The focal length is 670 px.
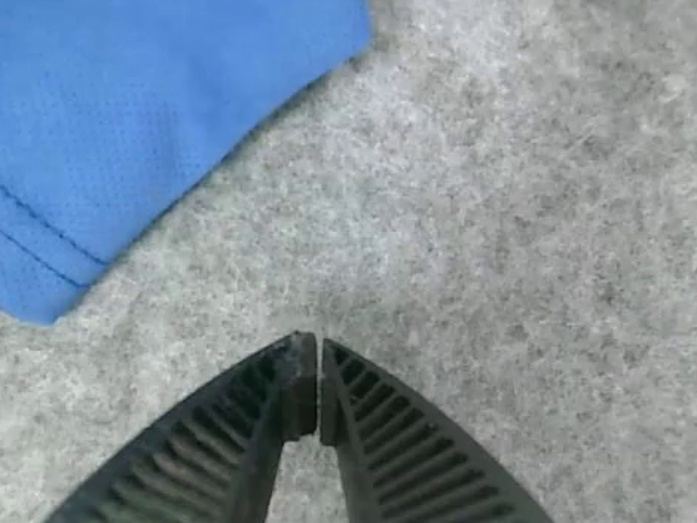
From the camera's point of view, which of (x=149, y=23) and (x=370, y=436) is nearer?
(x=370, y=436)

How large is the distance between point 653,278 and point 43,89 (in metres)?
0.128

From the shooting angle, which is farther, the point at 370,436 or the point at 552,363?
the point at 552,363

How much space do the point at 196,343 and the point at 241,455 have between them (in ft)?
0.147

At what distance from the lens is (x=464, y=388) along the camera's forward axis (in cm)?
13.8

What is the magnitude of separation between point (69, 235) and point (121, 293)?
0.051ft

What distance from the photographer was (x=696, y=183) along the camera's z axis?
0.142 m

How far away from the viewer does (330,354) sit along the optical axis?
0.123 metres

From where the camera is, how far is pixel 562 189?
0.141 m

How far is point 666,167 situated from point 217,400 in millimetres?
104

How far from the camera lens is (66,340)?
0.136 metres

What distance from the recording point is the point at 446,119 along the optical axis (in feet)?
0.464

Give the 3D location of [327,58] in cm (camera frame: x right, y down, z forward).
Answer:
(-0.4, -4.1, 13.5)

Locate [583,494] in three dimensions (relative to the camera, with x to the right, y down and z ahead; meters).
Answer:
(0.048, 0.047, 0.137)

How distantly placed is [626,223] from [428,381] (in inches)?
2.11

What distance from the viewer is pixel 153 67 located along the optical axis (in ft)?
0.426

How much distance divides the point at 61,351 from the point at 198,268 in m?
0.031

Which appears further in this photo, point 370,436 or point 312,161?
point 312,161

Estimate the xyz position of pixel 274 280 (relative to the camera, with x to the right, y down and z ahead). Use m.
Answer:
(-0.015, 0.004, 0.138)

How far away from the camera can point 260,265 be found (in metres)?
0.138

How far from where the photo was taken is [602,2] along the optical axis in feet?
0.473
